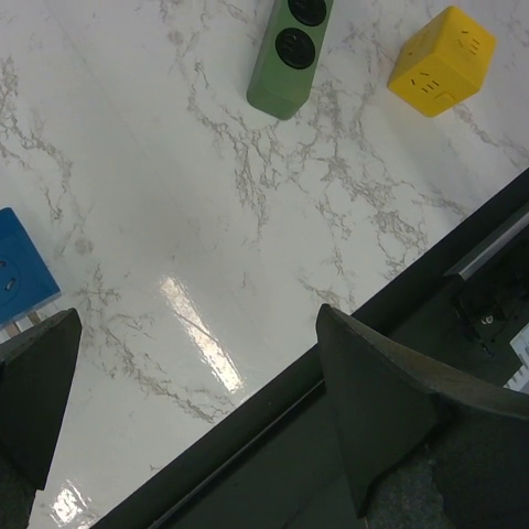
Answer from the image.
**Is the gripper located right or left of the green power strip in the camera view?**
left

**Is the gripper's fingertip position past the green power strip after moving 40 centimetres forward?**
Yes

